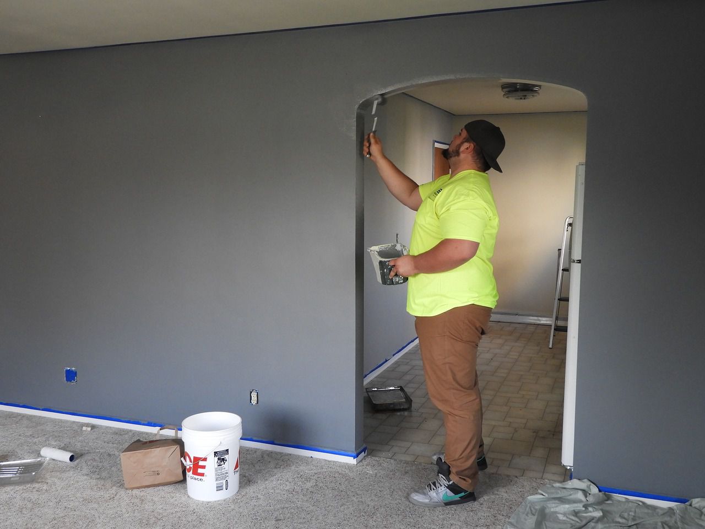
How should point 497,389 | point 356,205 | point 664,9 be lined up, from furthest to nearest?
point 497,389 > point 356,205 > point 664,9

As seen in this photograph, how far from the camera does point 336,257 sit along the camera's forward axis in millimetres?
3574

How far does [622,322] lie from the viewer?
3.10 m

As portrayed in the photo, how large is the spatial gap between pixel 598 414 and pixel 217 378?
7.00 feet

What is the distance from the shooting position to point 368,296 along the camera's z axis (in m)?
5.23

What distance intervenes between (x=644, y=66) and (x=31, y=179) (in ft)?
11.9

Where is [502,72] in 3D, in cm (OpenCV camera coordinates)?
(72, -92, 312)

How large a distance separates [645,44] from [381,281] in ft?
5.29

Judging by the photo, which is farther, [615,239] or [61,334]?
[61,334]

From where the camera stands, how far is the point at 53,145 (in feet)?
13.6

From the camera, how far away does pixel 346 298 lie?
3570mm

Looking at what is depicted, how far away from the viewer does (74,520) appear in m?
2.97

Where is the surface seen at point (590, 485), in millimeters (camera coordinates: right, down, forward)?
(1153, 1067, 3162)

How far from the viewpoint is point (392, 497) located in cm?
321

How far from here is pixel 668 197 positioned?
298cm

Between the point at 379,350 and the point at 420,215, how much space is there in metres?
2.53

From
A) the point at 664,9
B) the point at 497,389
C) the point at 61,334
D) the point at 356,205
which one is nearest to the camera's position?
the point at 664,9

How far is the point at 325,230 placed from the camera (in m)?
3.58

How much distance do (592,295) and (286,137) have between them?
1797 mm

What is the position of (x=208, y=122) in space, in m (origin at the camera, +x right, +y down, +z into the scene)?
(-0.83, -0.82, 3.77)

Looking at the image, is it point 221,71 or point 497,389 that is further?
point 497,389

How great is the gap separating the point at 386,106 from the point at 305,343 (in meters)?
2.49

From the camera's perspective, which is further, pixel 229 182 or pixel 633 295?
pixel 229 182
